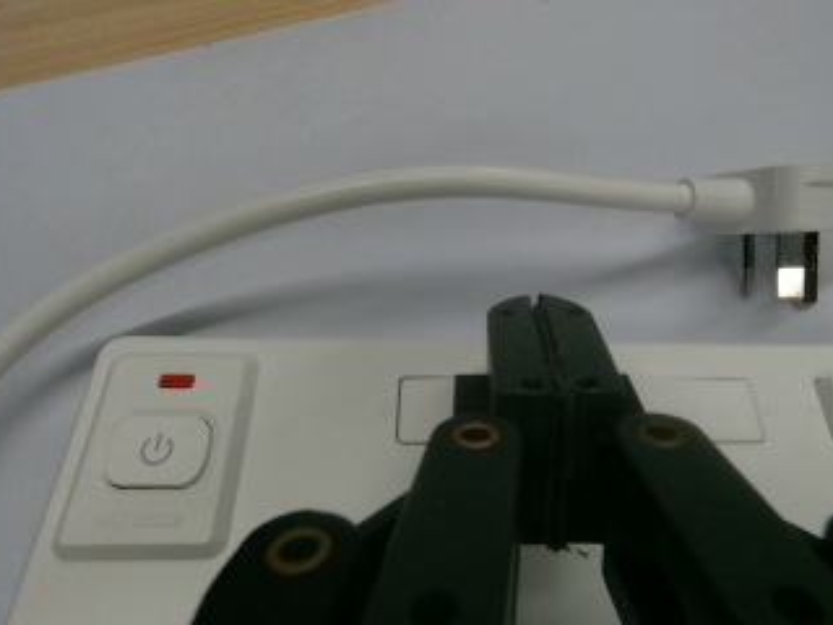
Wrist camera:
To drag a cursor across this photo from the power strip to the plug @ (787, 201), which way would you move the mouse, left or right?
right

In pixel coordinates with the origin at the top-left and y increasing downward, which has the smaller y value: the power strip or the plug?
the plug

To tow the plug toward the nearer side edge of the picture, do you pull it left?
no

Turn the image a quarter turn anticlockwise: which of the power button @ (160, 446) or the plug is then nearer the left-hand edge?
the plug

